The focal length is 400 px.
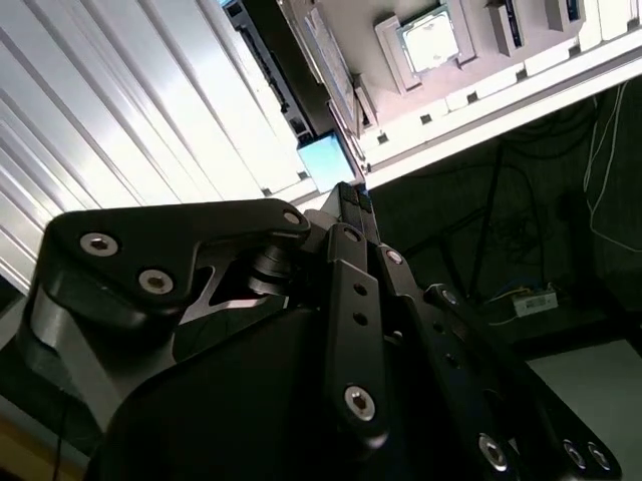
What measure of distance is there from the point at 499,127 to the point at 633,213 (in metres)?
1.331

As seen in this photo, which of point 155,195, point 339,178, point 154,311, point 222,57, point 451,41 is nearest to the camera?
point 154,311

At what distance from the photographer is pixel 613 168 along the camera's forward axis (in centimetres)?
123.3

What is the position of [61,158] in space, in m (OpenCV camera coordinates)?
(-0.246, -0.076, 0.374)

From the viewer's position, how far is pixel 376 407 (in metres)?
0.066

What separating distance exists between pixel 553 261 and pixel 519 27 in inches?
53.74

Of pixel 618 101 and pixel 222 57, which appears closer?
pixel 222 57

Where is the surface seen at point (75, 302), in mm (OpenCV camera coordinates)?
(-42, 11, 68)

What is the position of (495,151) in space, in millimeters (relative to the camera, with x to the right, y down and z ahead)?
(532, -263, 1199)

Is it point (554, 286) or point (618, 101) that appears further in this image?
point (554, 286)

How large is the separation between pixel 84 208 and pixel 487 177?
1149 mm

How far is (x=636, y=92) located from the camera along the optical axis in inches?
43.69

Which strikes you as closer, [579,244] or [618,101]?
[618,101]

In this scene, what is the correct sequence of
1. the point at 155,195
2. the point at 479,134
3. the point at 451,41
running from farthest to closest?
the point at 155,195
the point at 479,134
the point at 451,41

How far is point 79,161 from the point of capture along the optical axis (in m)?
0.376

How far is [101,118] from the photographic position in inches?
13.83

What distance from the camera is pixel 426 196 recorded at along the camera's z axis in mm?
1289

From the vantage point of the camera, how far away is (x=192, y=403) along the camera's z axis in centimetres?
6.0

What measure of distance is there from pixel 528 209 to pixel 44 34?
135.2 centimetres

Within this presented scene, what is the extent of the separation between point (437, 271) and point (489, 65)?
119.2 centimetres

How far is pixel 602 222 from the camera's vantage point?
1.336 m

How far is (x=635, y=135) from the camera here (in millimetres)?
1177

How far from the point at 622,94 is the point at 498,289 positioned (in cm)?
73.0
